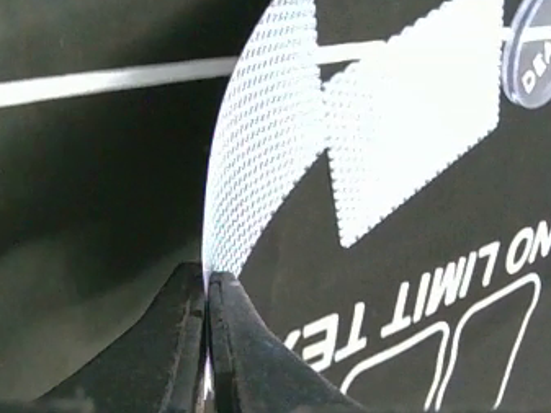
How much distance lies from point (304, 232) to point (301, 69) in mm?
56

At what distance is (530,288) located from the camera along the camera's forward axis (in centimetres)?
36.7

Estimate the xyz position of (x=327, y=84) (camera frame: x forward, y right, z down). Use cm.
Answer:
(19.8, 1.4, -3.4)

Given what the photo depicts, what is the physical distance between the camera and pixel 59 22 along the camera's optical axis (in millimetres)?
135

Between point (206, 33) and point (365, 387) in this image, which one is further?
point (365, 387)

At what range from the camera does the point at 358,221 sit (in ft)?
0.773

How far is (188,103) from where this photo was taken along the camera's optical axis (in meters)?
0.166

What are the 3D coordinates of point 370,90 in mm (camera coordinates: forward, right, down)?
(213, 28, -35)

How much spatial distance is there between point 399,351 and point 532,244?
0.096 meters

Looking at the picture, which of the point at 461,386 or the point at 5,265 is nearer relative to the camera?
the point at 5,265

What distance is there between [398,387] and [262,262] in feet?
0.419

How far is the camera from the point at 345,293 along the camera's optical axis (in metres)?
0.248

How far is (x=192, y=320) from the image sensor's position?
0.370 feet

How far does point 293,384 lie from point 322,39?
4.84 inches

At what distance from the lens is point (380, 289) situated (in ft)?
0.864

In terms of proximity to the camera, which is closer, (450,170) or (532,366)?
(450,170)

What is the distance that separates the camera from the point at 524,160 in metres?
0.305
